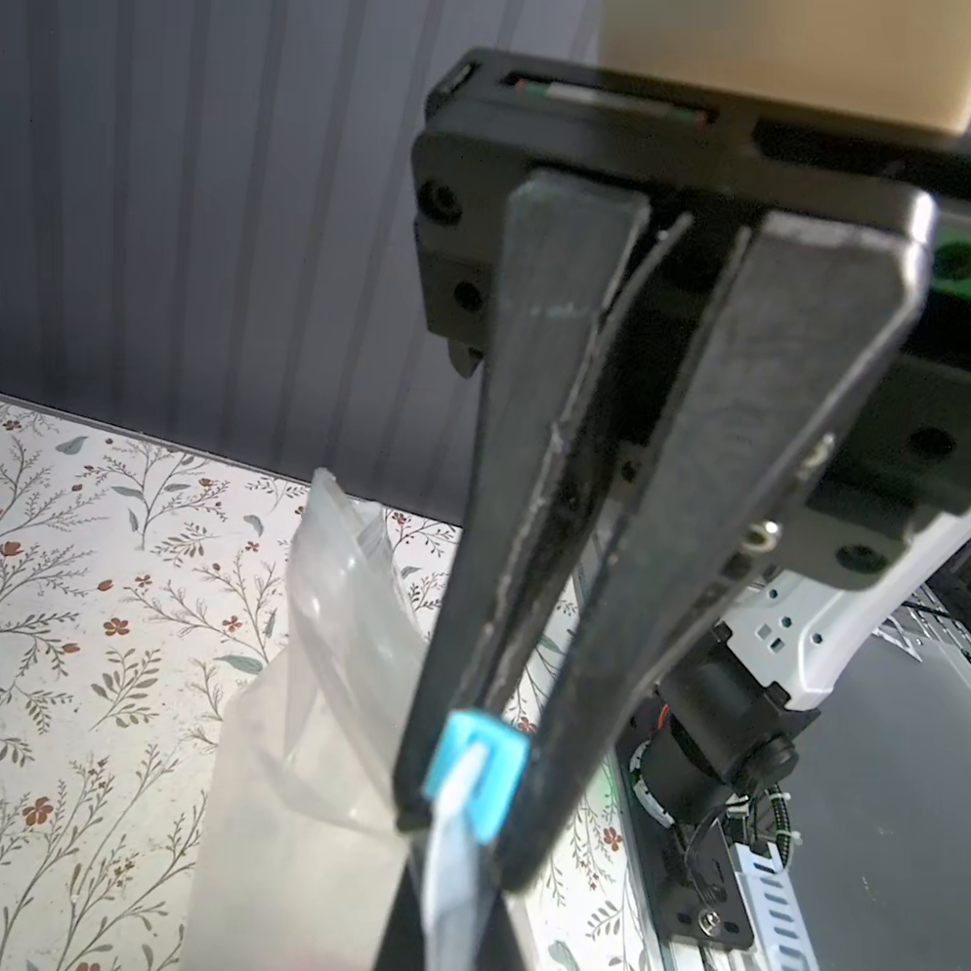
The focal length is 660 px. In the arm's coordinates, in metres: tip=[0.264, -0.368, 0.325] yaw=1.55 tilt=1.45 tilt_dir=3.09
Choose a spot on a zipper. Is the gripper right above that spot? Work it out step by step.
Zipper: at (454, 916)
Spot straight below the gripper: (437, 870)
Error right in the picture ≈ -0.004 m
Error up in the picture ≈ -0.015 m
Picture right, in the arm's axes = (cos(yaw), sin(yaw)) = (cos(1.55), sin(1.55)) = (0.021, 1.000)
Picture up, in the arm's axes = (-sin(yaw), cos(yaw)) = (-1.000, 0.021)
Move = error right · picture right + error up · picture up = -0.004 · (0.021, 1.000) + (-0.015) · (-1.000, 0.021) = (0.015, -0.004) m
Target = tip + move = (0.264, -0.368) + (0.015, -0.004) = (0.279, -0.372) m
Length of the move = √(0.015² + (-0.004)²) = 0.016 m
Lined up (within 0.02 m)? 0.016 < 0.02, so yes
